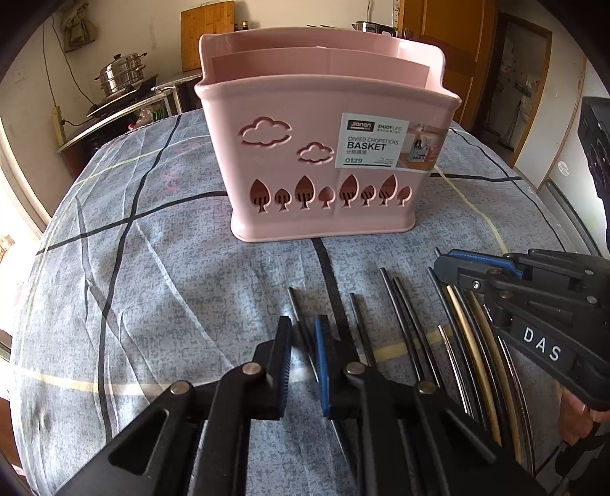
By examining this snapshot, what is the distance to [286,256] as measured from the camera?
0.154 m

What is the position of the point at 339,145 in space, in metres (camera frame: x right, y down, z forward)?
(0.020, -0.063, 0.114)

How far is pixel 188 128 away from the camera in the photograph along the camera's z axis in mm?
298

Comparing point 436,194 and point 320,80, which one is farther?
point 436,194

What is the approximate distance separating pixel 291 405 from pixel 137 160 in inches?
13.72

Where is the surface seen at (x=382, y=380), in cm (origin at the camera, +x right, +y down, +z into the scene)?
(2.9, 4.2, 7.2)

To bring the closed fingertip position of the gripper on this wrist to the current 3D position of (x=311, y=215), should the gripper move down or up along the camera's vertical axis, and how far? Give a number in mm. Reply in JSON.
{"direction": "up", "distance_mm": 67}

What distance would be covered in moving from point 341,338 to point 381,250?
0.228 feet

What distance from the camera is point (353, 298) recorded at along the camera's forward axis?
0.440 ft

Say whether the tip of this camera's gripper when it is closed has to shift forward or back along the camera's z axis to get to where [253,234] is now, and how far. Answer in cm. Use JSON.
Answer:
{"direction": "forward", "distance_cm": 3.2}

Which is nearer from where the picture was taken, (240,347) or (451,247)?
(240,347)

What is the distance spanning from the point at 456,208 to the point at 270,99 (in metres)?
0.190

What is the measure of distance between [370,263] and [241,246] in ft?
0.289

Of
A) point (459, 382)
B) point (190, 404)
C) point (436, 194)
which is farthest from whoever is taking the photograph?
point (436, 194)

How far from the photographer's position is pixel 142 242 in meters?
0.162

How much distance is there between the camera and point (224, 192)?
0.640ft

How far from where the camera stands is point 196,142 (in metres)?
0.258

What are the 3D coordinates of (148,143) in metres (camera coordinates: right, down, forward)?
(-0.249, -0.193, 0.284)

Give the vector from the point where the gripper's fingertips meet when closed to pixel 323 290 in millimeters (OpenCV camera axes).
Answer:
(14, -18, 9)

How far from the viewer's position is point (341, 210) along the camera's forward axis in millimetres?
155

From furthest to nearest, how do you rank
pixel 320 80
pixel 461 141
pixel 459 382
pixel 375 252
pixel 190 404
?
pixel 461 141 → pixel 375 252 → pixel 459 382 → pixel 320 80 → pixel 190 404

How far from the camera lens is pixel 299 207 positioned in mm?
150

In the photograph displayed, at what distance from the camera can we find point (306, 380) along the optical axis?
0.360 ft

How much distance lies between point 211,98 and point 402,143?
10.4 cm

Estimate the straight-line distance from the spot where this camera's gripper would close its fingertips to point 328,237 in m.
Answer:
0.065

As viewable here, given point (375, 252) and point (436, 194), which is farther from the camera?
point (436, 194)

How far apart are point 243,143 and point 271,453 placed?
0.158 m
